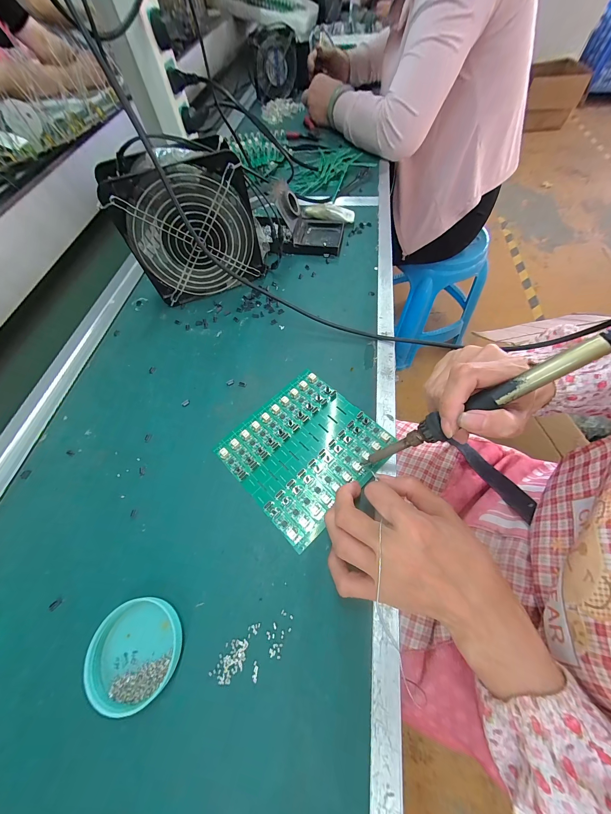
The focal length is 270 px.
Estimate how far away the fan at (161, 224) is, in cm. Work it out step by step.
Edges: (136, 136), (180, 303)
Physical size: about 21.9 cm
Size in pixels = sqrt((180 - 136)^2 + (303 - 136)^2) = 173 px
Depth = focal length * physical size / size in pixels = 270 * 21.9 / 173 = 34.2 cm
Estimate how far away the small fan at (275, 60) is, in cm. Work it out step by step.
Edges: (264, 27), (264, 104)
Physical size: about 20.3 cm
Size in pixels = 104 - 27 = 77 px
Depth = focal length * physical size / size in pixels = 270 * 20.3 / 77 = 71.2 cm
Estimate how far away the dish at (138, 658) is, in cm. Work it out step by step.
Edges: (132, 599), (132, 715)
Physical size: about 8.8 cm
Size in pixels = 715 - 599 = 116 px
Depth = focal length * physical size / size in pixels = 270 * 8.8 / 116 = 20.5 cm
